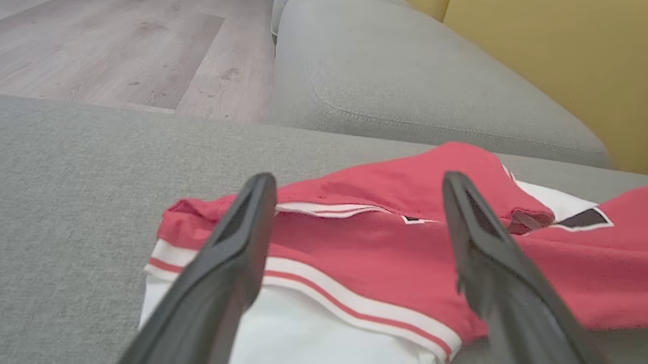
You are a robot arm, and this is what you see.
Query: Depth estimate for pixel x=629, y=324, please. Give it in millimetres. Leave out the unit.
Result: 215
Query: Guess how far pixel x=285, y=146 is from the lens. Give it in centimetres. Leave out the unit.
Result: 37.3
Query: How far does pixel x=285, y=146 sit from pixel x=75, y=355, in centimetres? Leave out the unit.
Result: 22.8
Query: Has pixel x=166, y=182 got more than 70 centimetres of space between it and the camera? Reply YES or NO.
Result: NO
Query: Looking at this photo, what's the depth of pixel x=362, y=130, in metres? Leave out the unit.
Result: 0.606
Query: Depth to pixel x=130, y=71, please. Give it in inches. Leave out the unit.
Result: 54.1
